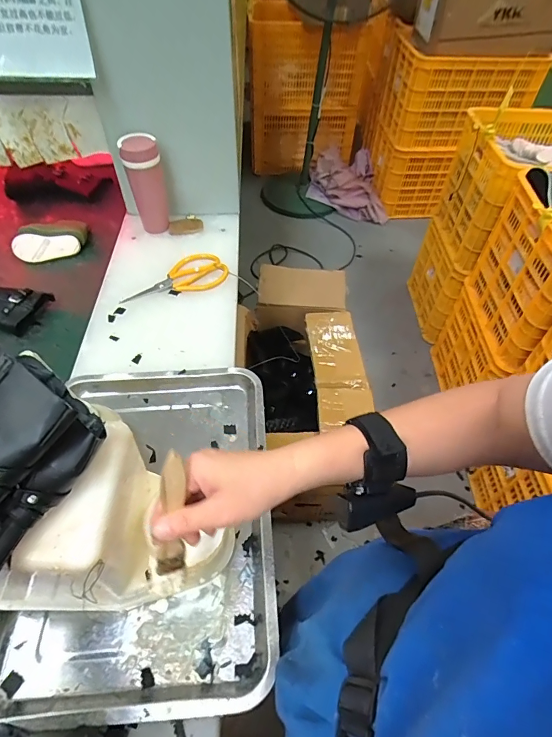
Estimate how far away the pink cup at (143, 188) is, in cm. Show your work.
Opposite edges: (134, 132), (157, 234)
Real size across the line of sight ≈ 19.9 cm
Size in the image = √((157 - 134)² + (234 - 132)²) = 105 px
Focal length ≈ 410 px
Depth = focal length × real size / size in the image = 410 × 19.9 / 105 = 77.7 cm
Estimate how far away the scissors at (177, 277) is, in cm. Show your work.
Opposite edges: (123, 299), (223, 283)
Real size across the line of sight ≈ 18.3 cm
Size in the image = √((223 - 123)² + (299 - 283)²) = 101 px
Depth = focal length × real size / size in the image = 410 × 18.3 / 101 = 74.3 cm
